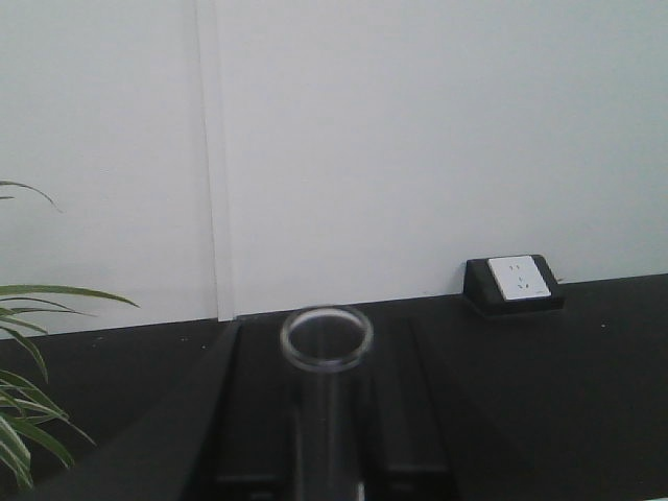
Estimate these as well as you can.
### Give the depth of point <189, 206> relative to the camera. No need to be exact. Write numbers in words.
seventy-nine centimetres

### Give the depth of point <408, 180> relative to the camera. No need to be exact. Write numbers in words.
eighty-six centimetres

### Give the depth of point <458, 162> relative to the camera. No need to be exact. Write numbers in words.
eighty-seven centimetres

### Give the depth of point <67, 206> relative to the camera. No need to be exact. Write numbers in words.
seventy-five centimetres

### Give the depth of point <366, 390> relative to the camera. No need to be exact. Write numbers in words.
nine centimetres

